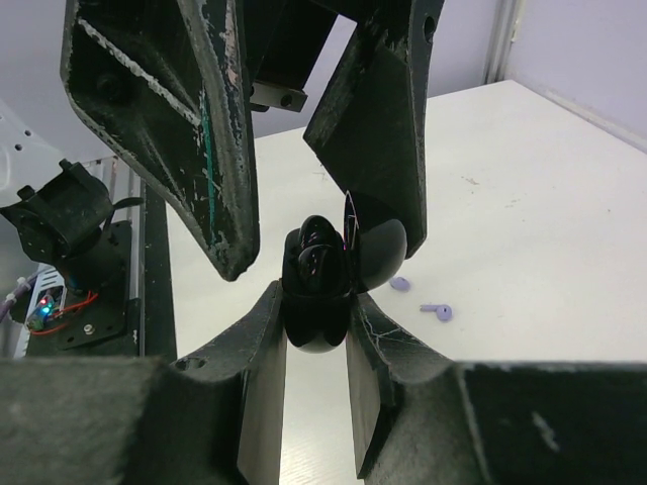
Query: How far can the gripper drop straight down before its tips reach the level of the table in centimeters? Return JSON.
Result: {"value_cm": 23.4}
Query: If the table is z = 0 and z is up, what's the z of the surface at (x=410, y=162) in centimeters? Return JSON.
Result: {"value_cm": 27.5}
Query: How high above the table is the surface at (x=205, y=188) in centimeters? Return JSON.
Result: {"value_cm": 29.8}
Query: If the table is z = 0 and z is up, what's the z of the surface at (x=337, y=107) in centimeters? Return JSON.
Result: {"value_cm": 28.0}
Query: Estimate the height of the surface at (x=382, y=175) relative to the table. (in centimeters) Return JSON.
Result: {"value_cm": 26.8}
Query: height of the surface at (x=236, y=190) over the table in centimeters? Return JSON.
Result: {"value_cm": 30.1}
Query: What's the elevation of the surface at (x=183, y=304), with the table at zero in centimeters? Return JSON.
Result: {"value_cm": 0.0}
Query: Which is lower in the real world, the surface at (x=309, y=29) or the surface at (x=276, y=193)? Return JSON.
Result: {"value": "surface at (x=276, y=193)"}
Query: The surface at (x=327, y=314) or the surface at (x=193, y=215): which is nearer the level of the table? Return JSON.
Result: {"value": "surface at (x=327, y=314)"}
